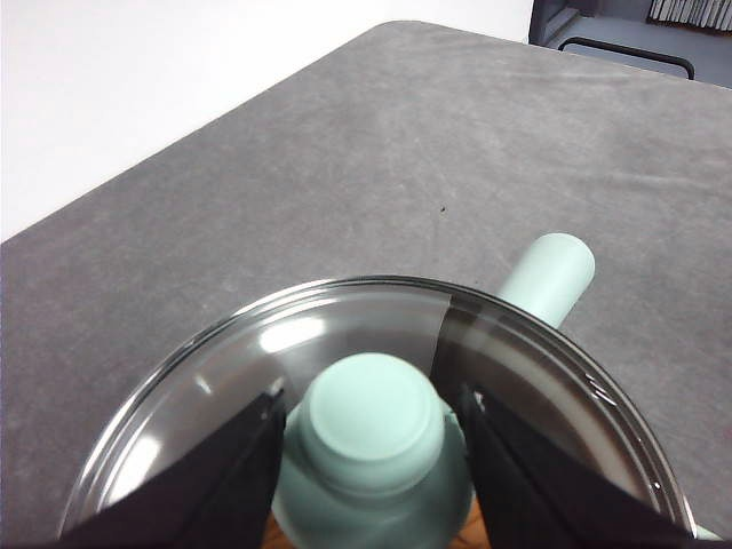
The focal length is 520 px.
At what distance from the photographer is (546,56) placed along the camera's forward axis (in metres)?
0.664

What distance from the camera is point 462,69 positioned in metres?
0.643

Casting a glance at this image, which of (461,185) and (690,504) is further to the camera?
(461,185)

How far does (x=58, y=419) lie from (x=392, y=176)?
0.324 meters

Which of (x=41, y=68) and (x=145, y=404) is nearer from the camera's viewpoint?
(x=145, y=404)

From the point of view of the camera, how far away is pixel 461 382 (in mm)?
185

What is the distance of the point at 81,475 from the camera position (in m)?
0.144

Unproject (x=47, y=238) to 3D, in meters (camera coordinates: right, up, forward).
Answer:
(-0.272, 0.031, 0.434)

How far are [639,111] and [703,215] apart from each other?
178mm

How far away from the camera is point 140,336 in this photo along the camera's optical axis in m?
0.358

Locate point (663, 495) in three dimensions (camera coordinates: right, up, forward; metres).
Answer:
(0.076, -0.058, 0.137)

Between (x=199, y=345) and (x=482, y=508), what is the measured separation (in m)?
0.109

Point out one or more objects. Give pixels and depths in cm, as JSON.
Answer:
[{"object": "lid", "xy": [378, 344], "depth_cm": 19.4}, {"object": "mint-green knob", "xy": [372, 439], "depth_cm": 10.4}]

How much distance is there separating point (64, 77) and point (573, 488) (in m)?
0.490

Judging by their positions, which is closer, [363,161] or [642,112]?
[363,161]

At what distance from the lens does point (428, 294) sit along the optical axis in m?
0.195

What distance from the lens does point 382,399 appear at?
110mm

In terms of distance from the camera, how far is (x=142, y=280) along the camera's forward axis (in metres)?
0.396
